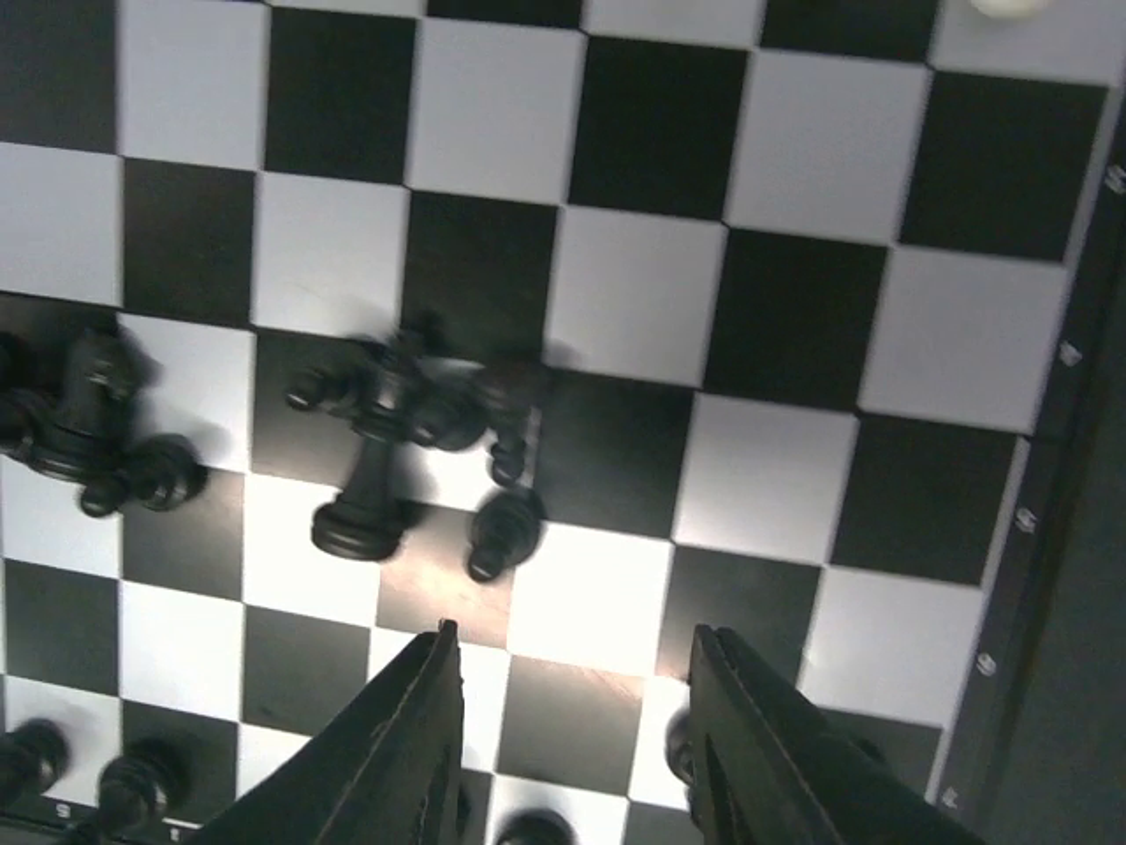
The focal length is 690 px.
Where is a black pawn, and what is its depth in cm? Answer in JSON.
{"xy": [505, 523], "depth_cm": 13.8}
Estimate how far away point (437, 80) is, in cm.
13.2
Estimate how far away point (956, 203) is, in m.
0.126
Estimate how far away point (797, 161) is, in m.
0.128
